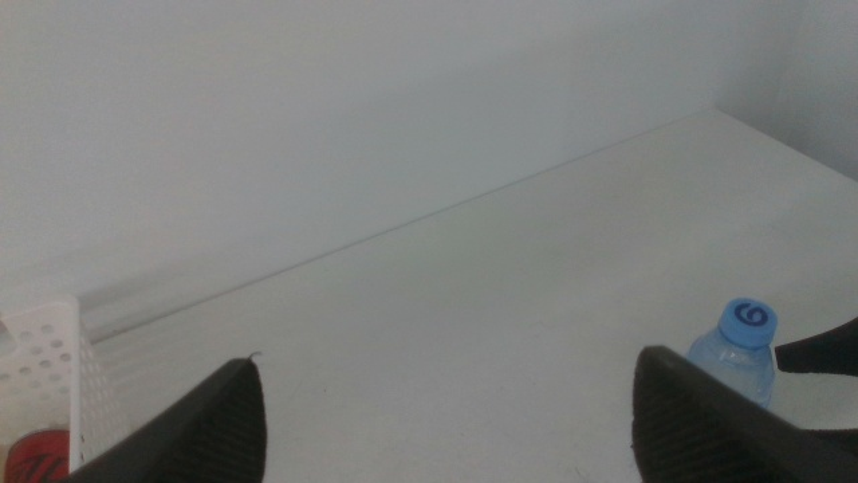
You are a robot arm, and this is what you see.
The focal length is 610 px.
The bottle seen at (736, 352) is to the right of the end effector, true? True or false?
true
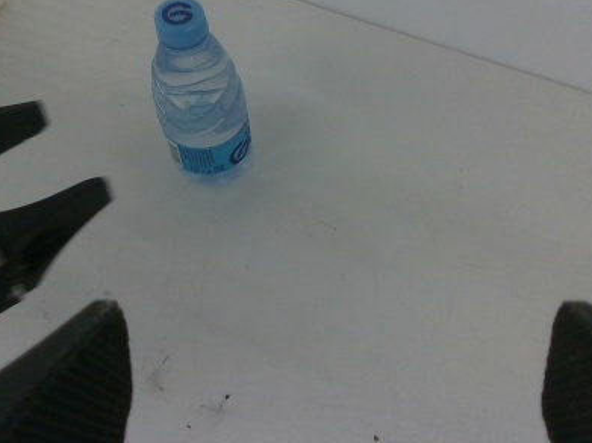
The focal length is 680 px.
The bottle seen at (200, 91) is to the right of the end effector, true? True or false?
false
